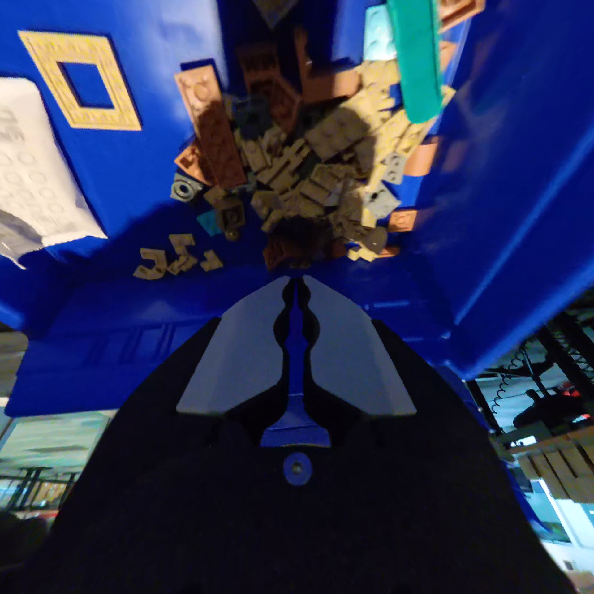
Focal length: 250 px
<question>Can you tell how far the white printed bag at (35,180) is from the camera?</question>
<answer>Approximately 12.8 centimeters.</answer>
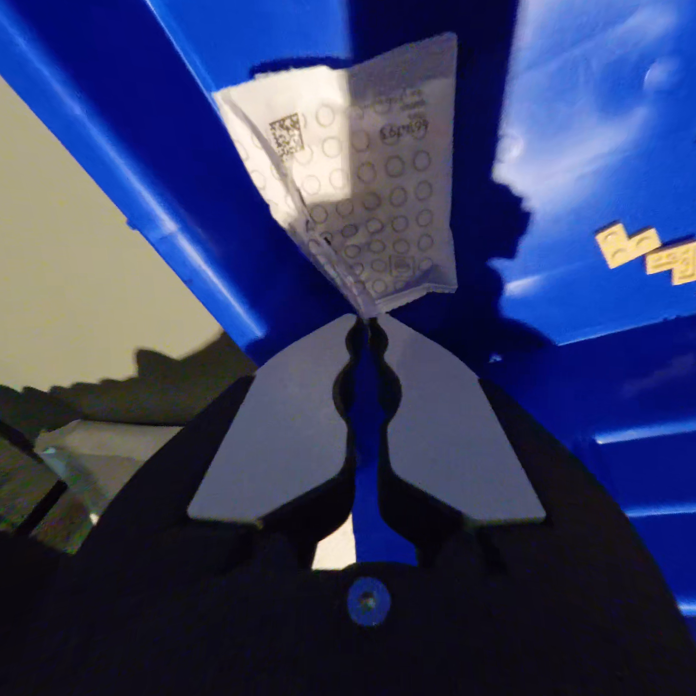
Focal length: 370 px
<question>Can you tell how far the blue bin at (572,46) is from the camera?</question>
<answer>Approximately 10.1 centimeters.</answer>
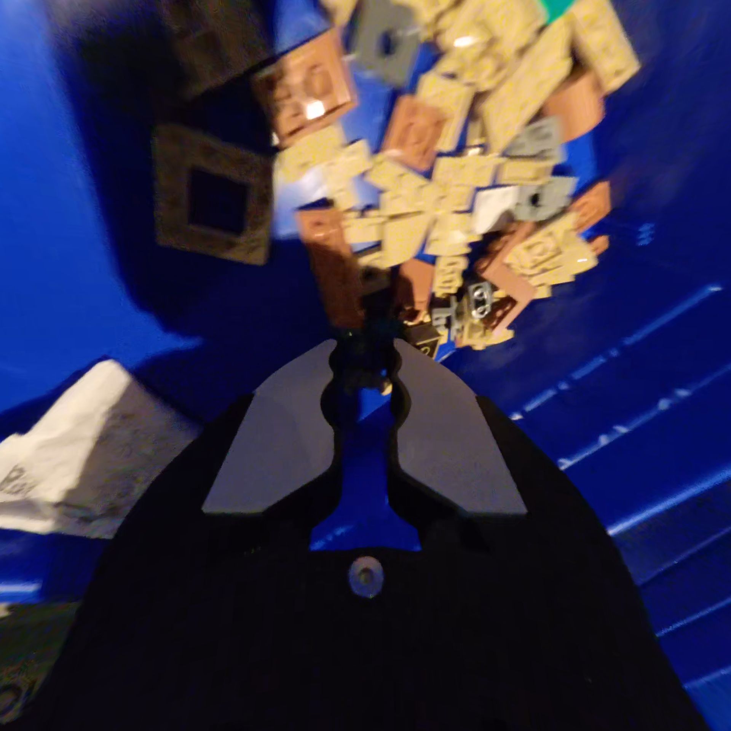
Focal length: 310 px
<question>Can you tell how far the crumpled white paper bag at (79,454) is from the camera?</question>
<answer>Approximately 12.1 centimeters.</answer>
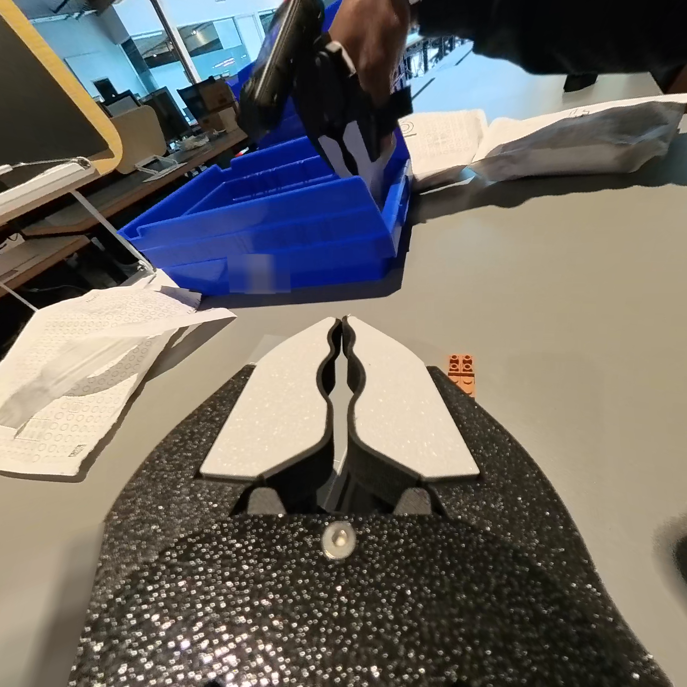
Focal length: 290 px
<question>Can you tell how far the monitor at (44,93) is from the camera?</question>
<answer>Approximately 35.7 centimeters.</answer>
